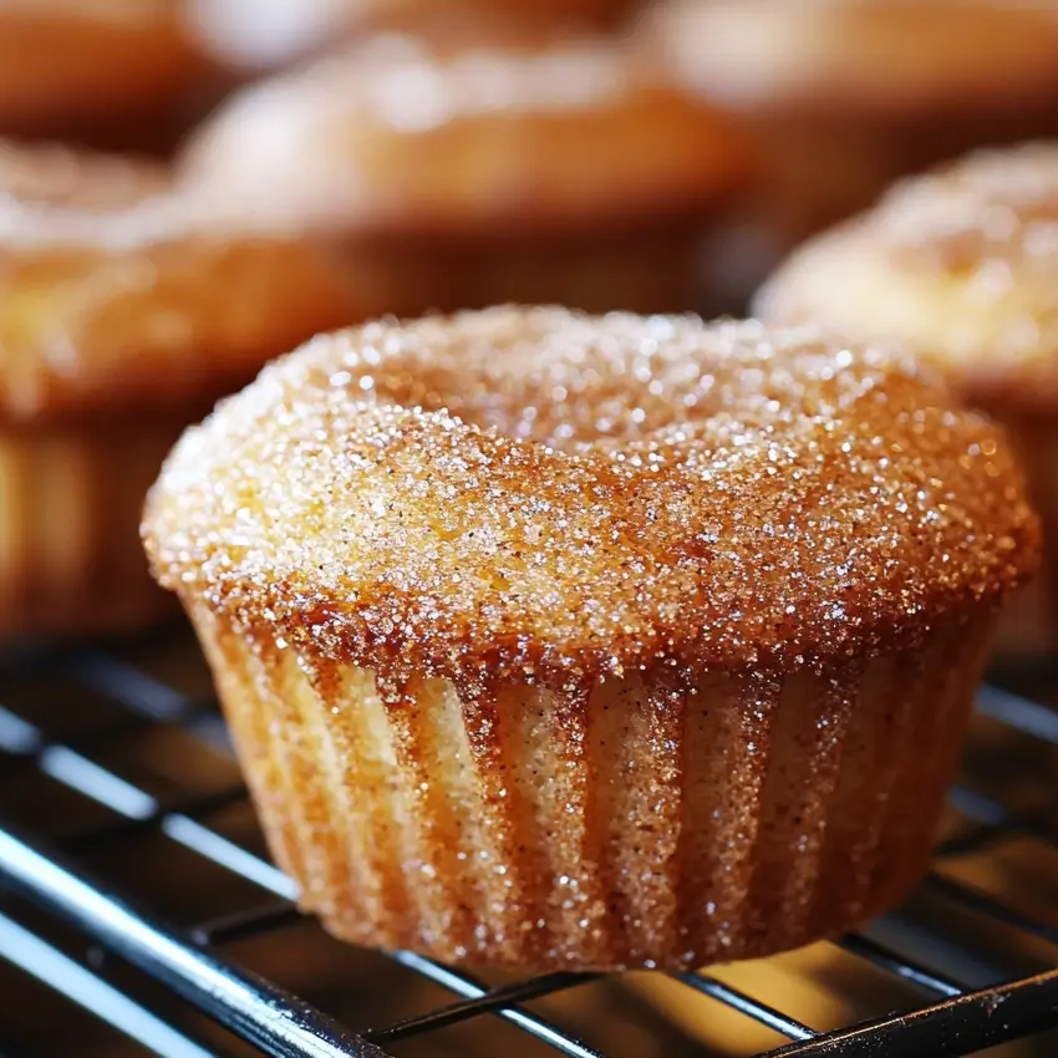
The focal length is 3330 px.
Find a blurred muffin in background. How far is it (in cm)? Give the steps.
Position in the image: (487, 167)
Endpoints: (186, 147), (741, 193)
Apparent span = √((741 - 186)² + (193 - 147)²) = 557 px
True span ≈ 7.4 cm
Depth = focal length × true span / apparent span = 3330 × 7.4 / 557 = 44.2 cm
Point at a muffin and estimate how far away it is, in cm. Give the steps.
Position in the image: (596, 626)
Endpoints: (163, 581), (985, 645)
Apparent span = √((985 - 163)² + (645 - 581)²) = 824 px
True span ≈ 6.8 cm
Depth = focal length × true span / apparent span = 3330 × 6.8 / 824 = 27.5 cm
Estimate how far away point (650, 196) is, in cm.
44.5
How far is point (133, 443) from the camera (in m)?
0.36
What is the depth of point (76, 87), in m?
0.52
